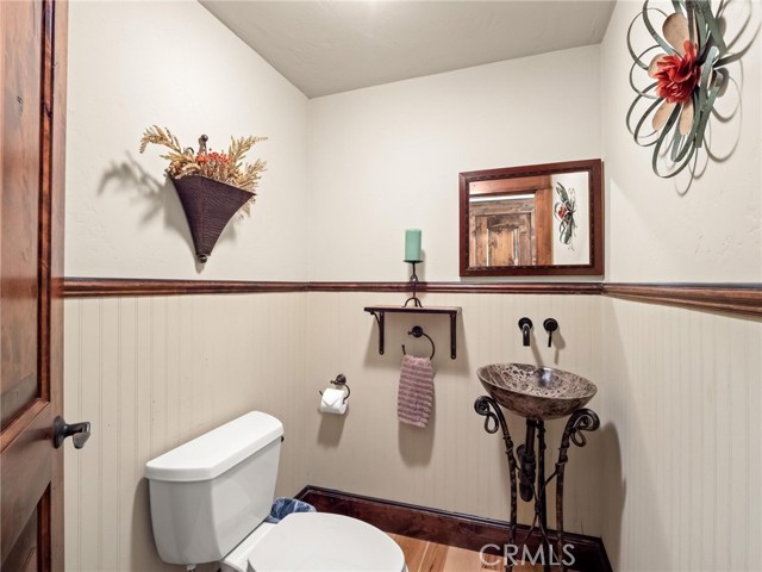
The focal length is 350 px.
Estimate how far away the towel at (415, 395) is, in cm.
176.5
